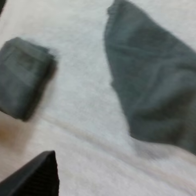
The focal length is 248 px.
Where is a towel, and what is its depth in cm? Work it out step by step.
Pixel: (166, 93)
Opposite edges: (131, 137), (195, 52)
Apparent size = √((195 - 131)² + (137 - 52)²) = 106 px
Physical size ≈ 17.5 cm
Depth = focal length · physical size / apparent size = 248 · 17.5 / 106 = 40.9 cm
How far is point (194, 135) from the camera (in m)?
0.394
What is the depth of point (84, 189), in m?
0.447
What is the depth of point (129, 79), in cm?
44.3
